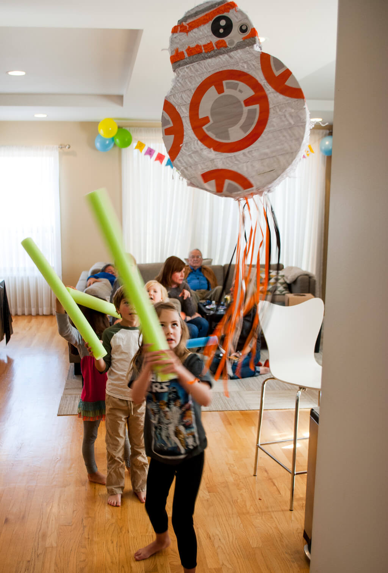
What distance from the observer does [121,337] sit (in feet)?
6.65

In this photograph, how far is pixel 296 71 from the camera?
4039mm

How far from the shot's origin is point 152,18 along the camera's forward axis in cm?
281

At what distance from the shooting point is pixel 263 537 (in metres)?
1.96

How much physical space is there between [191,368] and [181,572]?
0.87 m

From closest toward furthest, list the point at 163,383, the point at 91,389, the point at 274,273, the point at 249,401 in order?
the point at 274,273
the point at 163,383
the point at 91,389
the point at 249,401

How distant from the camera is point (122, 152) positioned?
251 inches

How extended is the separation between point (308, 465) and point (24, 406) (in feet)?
7.10

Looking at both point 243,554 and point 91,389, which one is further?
point 91,389

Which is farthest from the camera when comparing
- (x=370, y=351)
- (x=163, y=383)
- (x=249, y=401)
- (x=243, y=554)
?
(x=249, y=401)

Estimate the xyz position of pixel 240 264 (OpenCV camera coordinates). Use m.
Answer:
(0.07, -0.03, 0.71)

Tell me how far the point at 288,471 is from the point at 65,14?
283cm

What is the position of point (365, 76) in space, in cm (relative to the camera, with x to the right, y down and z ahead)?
(38, -46, 104)

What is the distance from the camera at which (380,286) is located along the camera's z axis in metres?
1.08

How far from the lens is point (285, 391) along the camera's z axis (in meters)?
3.66

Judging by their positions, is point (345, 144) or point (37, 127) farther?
point (37, 127)

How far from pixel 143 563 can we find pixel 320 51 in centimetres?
343

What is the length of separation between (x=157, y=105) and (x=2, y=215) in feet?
8.28

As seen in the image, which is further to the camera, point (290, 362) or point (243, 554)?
point (290, 362)

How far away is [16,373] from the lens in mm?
4027

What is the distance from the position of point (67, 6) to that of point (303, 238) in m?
4.65

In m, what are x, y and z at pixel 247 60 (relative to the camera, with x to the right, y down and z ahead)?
(0.07, -0.28, 0.59)

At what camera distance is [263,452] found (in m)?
2.70
